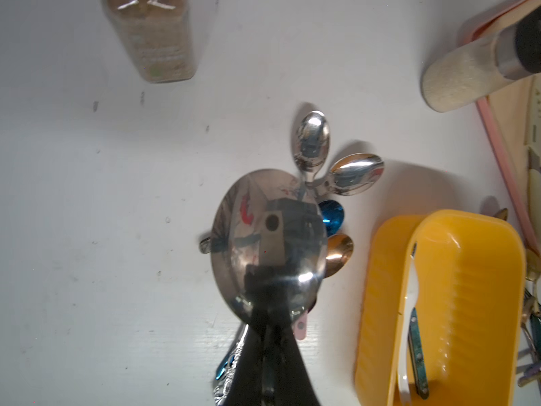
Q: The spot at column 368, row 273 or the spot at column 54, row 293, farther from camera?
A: spot at column 368, row 273
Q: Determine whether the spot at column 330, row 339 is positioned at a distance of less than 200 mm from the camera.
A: no
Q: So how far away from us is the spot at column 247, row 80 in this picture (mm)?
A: 237
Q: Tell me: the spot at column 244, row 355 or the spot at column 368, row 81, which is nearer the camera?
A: spot at column 244, row 355
